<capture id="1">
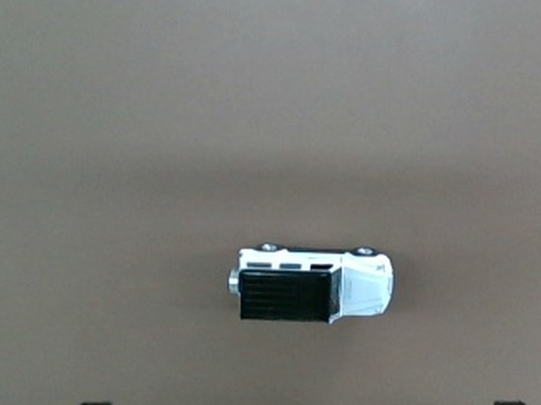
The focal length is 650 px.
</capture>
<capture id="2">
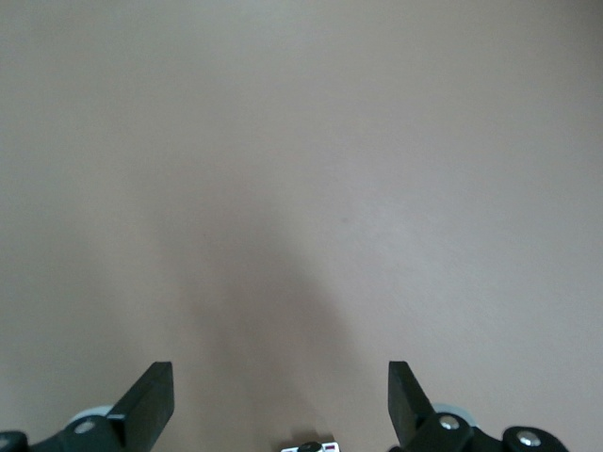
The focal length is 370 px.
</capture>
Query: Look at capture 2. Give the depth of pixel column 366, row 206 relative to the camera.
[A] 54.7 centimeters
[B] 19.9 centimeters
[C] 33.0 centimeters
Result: C
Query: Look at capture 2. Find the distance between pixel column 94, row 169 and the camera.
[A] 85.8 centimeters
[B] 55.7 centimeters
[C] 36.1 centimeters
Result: C
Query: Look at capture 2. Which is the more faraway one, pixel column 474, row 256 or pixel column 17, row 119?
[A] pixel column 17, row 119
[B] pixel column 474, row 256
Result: A
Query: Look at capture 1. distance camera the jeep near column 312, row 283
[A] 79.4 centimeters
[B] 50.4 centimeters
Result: B
